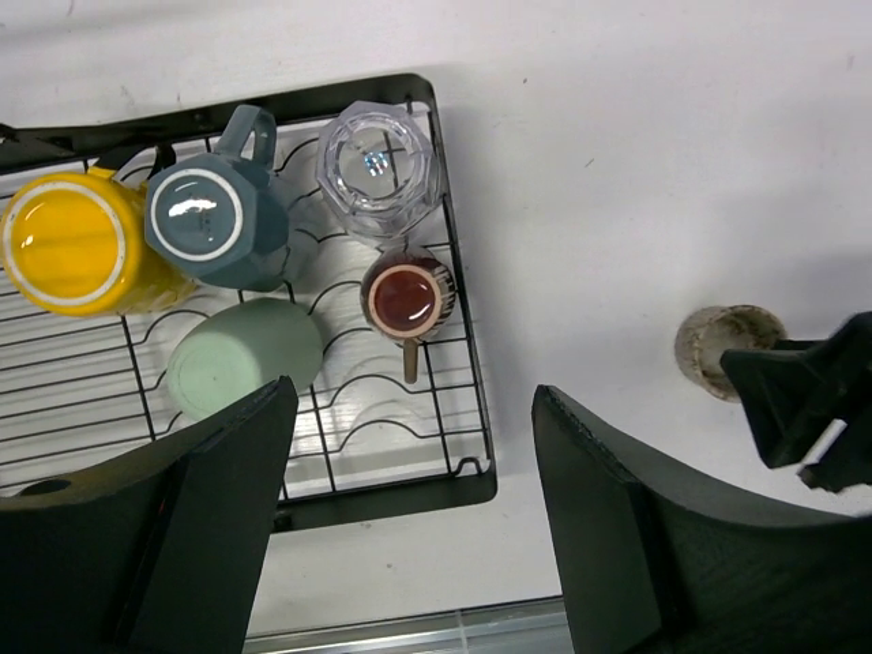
- Tapping the dark brown mug near column 406, row 289 on its left side as the camera sees it: will that move the dark brown mug near column 406, row 289 away from the glossy yellow mug near column 76, row 255?
= yes
- In the camera view, is neither 'the gripper is left of the pale green tumbler' nor 'the pale green tumbler is right of the gripper' false?
= no
- If I put my fingers on the right side of the pale green tumbler, from the camera's view, are they between the pale green tumbler and the dark brown mug near column 406, row 289?
= yes
- From the camera's view, which way, right or left, would the glossy yellow mug near column 76, row 255 need to slide to meet the gripper?
= right
